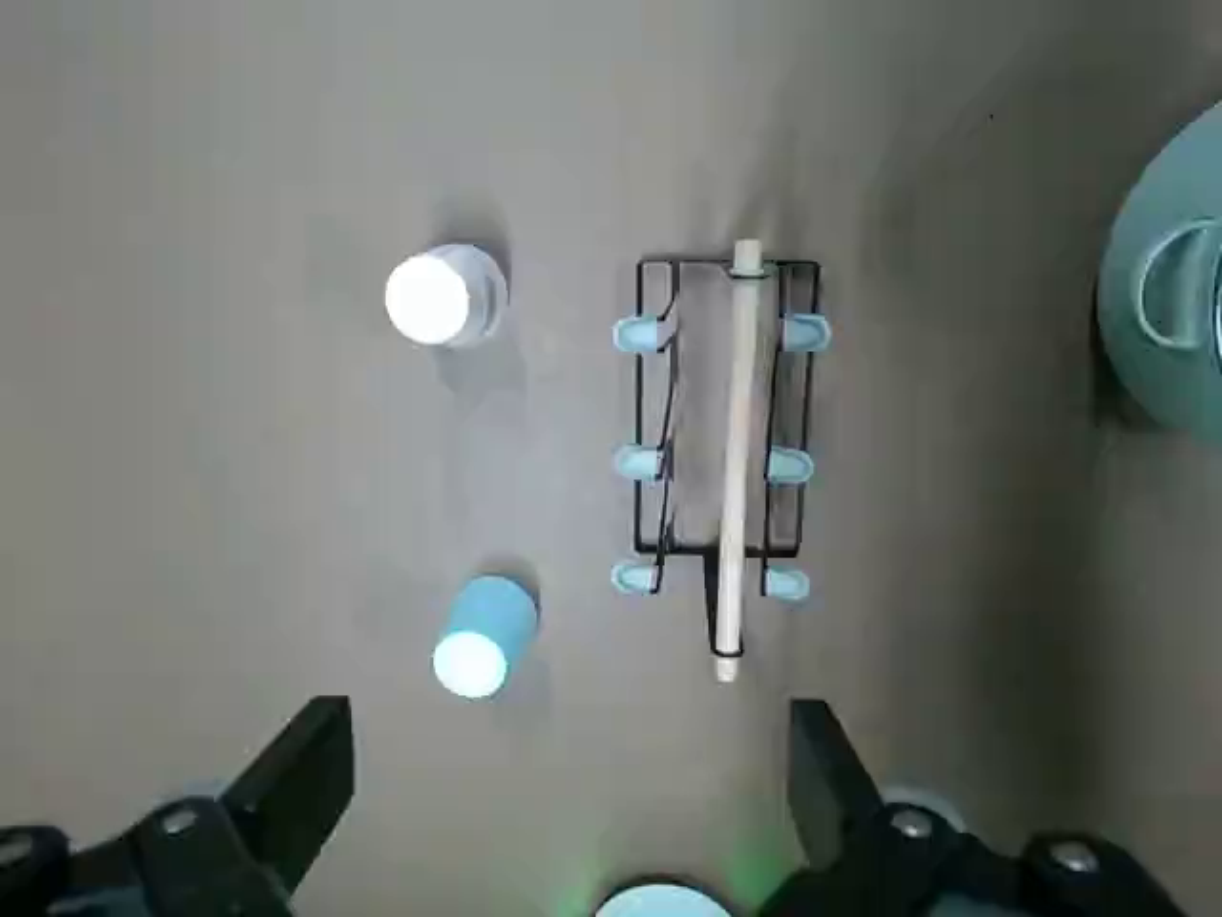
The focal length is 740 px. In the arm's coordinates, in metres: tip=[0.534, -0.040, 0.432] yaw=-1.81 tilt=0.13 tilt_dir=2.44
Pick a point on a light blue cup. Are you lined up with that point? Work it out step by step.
Light blue cup: at (493, 616)
Where the gripper would land: (644, 402)
Error right in the image ≈ -0.113 m
Error up in the image ≈ -0.157 m
Image right, in the arm's axes = (cos(yaw), sin(yaw)) = (cos(-1.81), sin(-1.81)) = (-0.237, -0.972)
Image up, in the arm's axes = (-sin(yaw), cos(yaw)) = (0.972, -0.237)
Move = error right * image right + error up * image up = -0.113 * (-0.237, -0.972) + (-0.157) * (0.972, -0.237) = (-0.126, 0.147) m
Target = tip + move = (0.534, -0.040) + (-0.126, 0.147) = (0.408, 0.107) m
Length of the move = sqrt((-0.126)^2 + 0.147^2) = 0.194 m
Lined up (within 0.02 m)? 0.194 >= 0.02, so no
